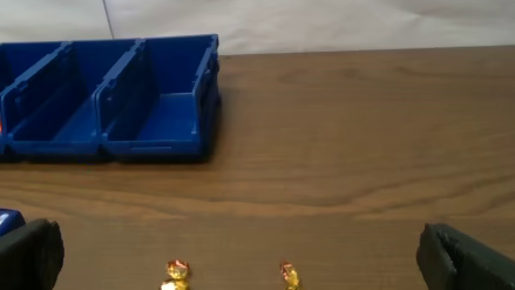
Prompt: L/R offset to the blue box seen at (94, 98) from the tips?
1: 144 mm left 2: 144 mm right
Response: 1: 144 mm left

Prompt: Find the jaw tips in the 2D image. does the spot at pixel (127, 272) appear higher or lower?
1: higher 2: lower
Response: 2: lower

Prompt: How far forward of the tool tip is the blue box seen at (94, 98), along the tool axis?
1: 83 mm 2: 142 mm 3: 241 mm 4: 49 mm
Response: 3: 241 mm

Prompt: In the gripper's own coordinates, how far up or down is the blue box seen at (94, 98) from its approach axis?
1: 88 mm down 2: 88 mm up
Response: 1: 88 mm down

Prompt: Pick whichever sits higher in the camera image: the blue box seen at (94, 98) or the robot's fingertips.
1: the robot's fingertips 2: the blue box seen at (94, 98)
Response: 2: the blue box seen at (94, 98)

